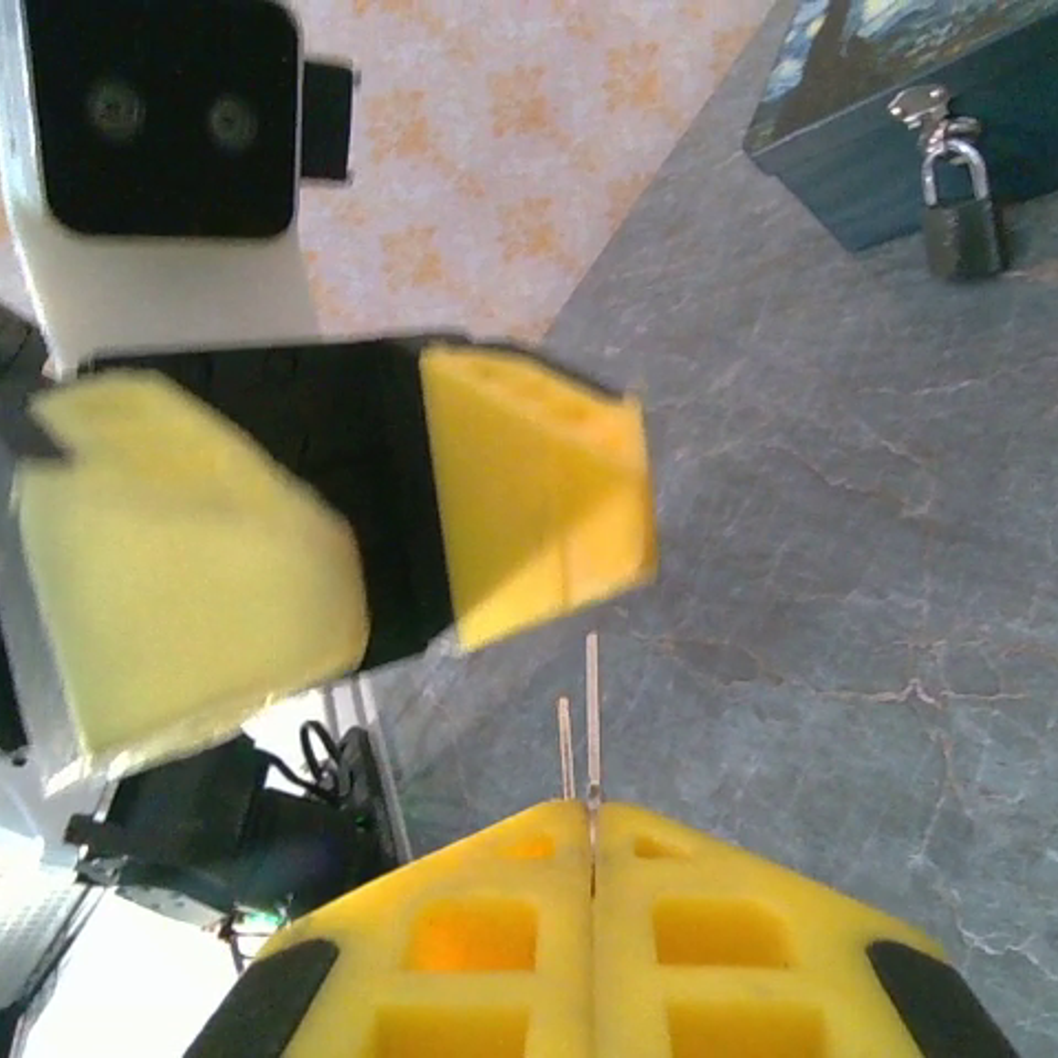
Say the depth of the padlock. Report lengths in centimetres.

Roughly 32.7 centimeters.

Before I do anything, I need to know how wide the padlock is. Report lengths in centimetres.

I'd say 2.5 centimeters.

Whats the length of the padlock
Report lengths in centimetres.

About 5.2 centimeters, I think.

